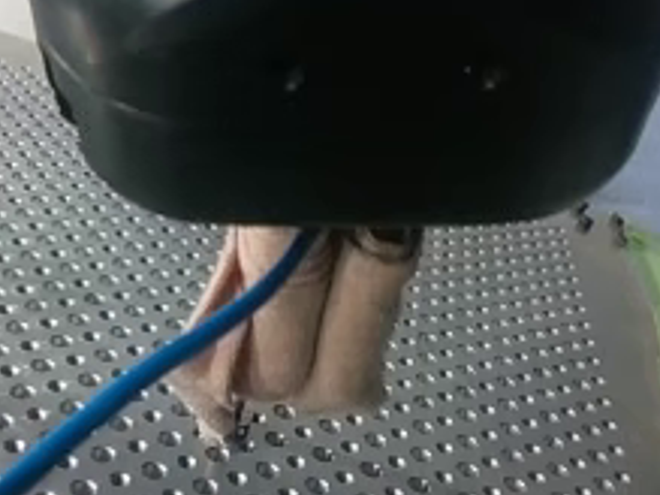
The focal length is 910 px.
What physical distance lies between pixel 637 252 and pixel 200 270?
1.119ft

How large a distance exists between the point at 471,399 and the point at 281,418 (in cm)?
10.2

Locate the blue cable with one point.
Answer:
(61,445)

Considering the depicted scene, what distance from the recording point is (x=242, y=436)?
36.0 cm

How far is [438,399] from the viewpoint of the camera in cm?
42.4

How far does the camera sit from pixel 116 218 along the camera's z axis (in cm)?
49.7

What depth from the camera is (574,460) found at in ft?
1.35

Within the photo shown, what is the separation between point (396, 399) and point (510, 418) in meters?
0.06

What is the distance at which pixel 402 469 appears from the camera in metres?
0.37

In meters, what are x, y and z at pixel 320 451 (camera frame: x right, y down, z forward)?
(-0.004, 0.083, 0.369)

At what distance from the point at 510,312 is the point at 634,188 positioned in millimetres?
327

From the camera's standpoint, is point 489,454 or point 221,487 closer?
point 221,487

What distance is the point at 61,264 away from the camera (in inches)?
17.31

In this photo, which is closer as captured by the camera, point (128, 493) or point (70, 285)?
point (128, 493)

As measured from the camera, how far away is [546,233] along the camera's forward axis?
652 mm

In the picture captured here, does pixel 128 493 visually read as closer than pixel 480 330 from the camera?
Yes

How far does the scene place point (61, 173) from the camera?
53.0 cm

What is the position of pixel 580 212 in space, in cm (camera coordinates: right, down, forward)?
(18.6, -2.5, 70.5)
